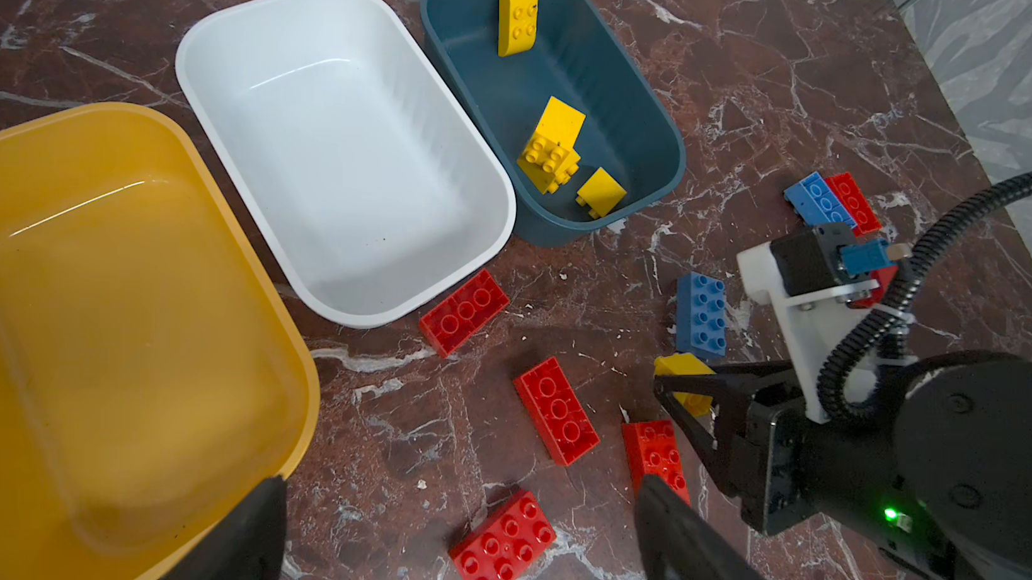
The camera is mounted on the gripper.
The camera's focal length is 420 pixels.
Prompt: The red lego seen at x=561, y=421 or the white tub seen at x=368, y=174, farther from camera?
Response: The white tub.

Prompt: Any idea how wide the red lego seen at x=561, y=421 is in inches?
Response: 1.4 in.

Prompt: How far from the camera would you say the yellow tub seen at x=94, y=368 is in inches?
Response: 10.5 in.

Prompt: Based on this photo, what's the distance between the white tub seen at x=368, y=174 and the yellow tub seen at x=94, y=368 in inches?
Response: 8.7 in.

